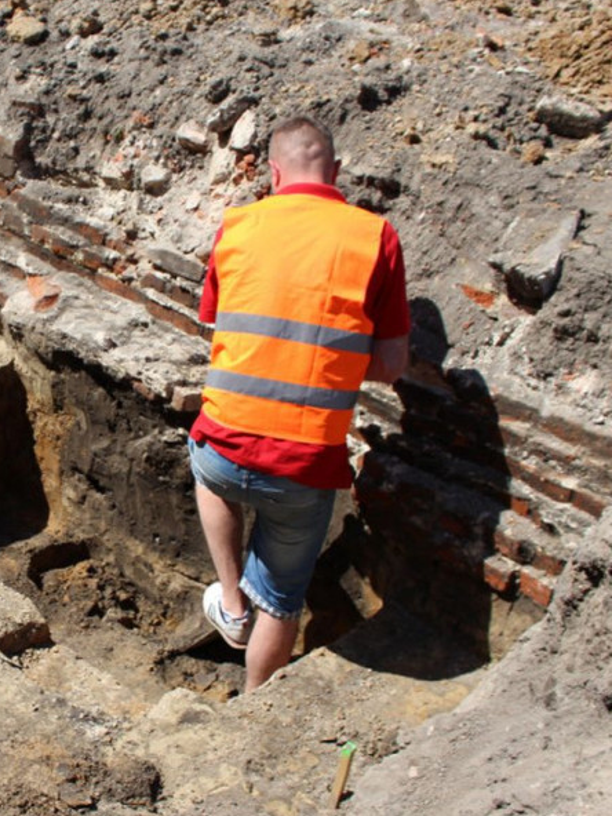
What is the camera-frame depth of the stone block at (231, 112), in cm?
436.7
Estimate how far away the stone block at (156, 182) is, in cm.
451.2
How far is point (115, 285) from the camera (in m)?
4.467
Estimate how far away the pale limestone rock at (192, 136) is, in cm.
446.5
